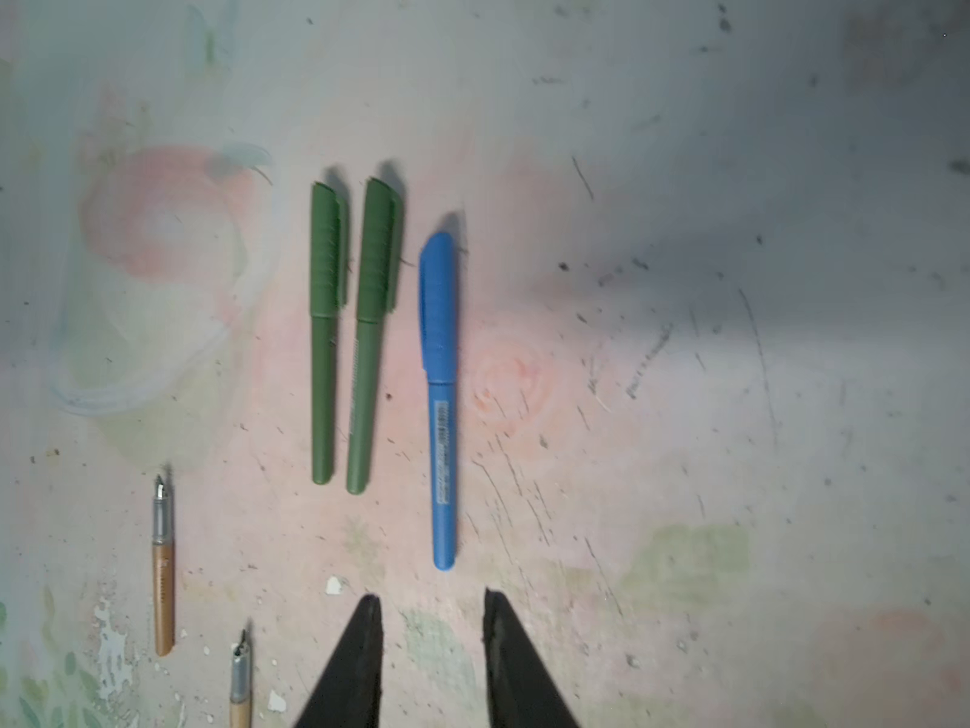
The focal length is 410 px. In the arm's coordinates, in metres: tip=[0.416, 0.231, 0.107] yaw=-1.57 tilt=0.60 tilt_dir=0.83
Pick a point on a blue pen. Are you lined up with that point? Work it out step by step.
Blue pen: at (441, 402)
Where the gripper would land if lowered vertically: (518, 491)
Offset right in the picture ≈ -0.031 m
Offset up in the picture ≈ 0.036 m
Picture right, in the arm's axes = (cos(yaw), sin(yaw)) = (cos(-1.57), sin(-1.57)) = (0.001, -1.000)
Picture up, in the arm's axes = (-sin(yaw), cos(yaw)) = (1.000, 0.001)
Move = offset right × picture right + offset up × picture up = -0.031 × (0.001, -1.000) + 0.036 × (1.000, 0.001) = (0.036, 0.031) m
Goal = tip + move = (0.416, 0.231) + (0.036, 0.031) = (0.452, 0.262) m
Length of the move = √(0.036² + 0.031²) = 0.048 m
Lined up (within 0.02 m)? 0.048 ≥ 0.02, so no
